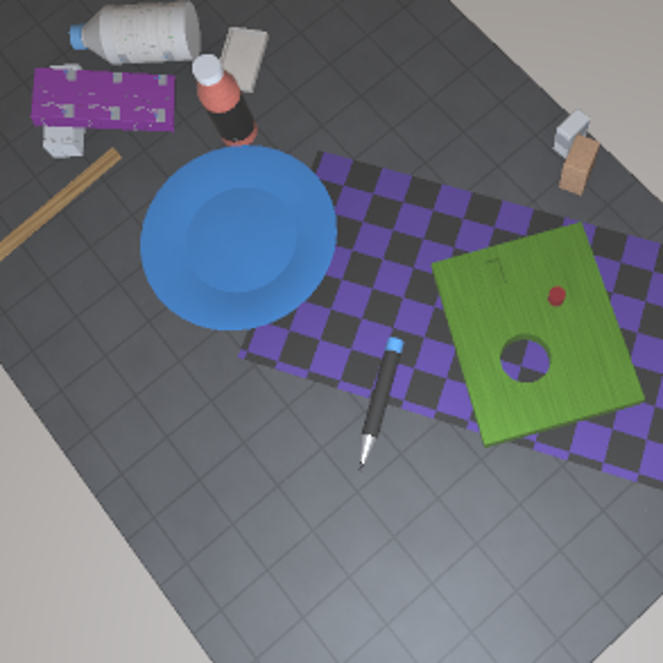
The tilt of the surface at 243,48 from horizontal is 0 degrees.
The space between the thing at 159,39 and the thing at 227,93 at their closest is 0.077 m.
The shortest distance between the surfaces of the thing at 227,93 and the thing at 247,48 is 0.030 m.
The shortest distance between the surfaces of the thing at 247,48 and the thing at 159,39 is 0.028 m.
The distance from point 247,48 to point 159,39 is 0.107 m.
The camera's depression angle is 73 degrees.
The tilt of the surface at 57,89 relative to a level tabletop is 15 degrees.
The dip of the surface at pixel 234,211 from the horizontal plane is 0 degrees.
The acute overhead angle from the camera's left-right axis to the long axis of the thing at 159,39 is 0 degrees.
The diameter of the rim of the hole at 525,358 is 0.053 m.
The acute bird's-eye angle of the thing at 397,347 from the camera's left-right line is 74 degrees.
